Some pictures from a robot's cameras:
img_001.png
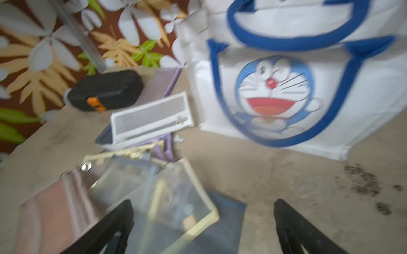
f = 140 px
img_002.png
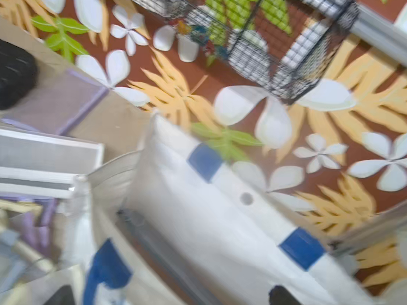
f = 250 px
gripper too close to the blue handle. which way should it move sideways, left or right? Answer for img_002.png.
Right
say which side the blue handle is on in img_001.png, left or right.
Right
